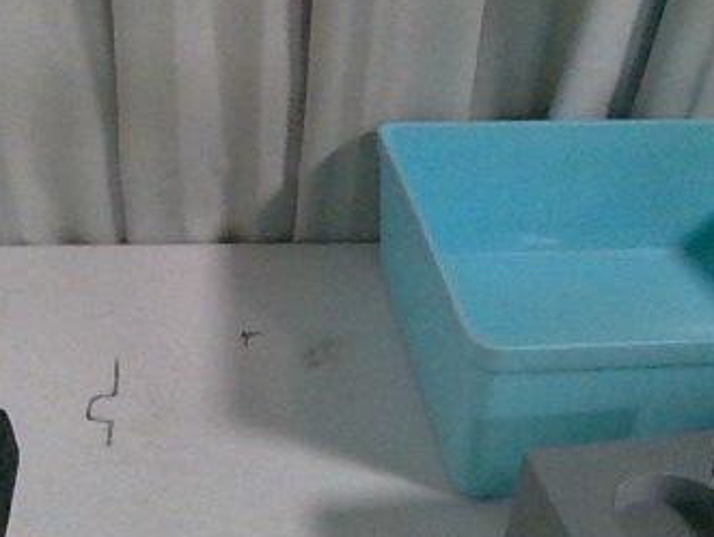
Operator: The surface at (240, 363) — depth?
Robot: 51.7 centimetres
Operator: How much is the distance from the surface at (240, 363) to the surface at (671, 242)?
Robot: 33.7 centimetres
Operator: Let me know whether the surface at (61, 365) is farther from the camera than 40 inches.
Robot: no
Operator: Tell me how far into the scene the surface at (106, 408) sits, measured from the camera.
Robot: 47.7 centimetres
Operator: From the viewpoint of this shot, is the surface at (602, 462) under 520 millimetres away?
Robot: yes
